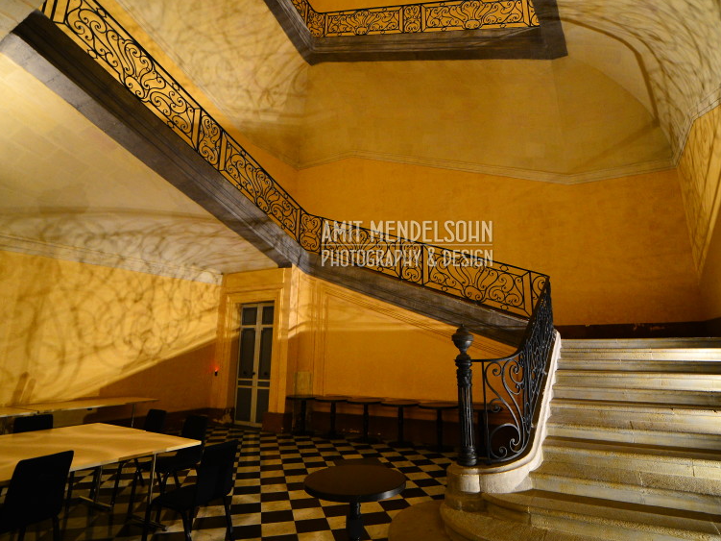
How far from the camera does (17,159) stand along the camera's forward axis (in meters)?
4.81

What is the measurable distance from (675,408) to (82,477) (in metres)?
5.83

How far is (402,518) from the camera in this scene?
3393mm

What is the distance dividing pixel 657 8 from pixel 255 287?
6.89 metres

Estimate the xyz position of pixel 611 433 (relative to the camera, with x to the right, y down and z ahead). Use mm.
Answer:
(1913, 1232, 3249)

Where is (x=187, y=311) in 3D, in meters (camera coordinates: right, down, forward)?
(-2.95, 0.68, 8.15)

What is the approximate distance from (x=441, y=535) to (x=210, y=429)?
5.85 m

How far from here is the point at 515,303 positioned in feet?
22.1

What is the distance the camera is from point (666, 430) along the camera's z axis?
312cm

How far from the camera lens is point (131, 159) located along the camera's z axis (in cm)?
494

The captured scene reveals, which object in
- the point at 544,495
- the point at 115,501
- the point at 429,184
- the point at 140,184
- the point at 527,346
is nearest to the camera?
the point at 544,495

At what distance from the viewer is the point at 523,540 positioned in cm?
251

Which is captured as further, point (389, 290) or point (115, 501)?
point (389, 290)

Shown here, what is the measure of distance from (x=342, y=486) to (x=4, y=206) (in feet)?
17.3

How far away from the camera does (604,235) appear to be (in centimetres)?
650

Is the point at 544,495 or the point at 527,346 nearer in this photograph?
the point at 544,495

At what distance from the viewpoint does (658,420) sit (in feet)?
10.5

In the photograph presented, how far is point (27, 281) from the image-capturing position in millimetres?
6215

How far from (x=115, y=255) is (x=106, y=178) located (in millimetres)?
2191

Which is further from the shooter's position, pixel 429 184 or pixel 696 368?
pixel 429 184

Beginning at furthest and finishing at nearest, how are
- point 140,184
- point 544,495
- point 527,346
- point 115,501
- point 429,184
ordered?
point 429,184 > point 140,184 > point 115,501 > point 527,346 > point 544,495

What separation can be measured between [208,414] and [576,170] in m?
7.69

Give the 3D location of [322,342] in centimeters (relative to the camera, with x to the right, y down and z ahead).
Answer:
(-58, 116, 747)
